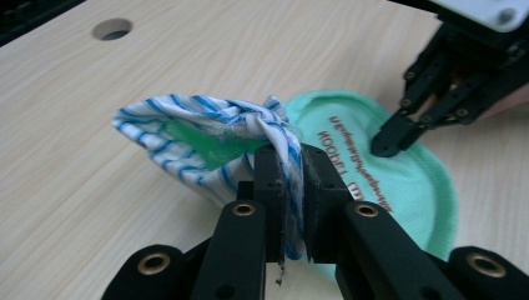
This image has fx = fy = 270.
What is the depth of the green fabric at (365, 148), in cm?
22.7
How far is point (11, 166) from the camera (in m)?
0.230
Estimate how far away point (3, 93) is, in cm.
27.8
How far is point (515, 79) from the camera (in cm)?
17.1
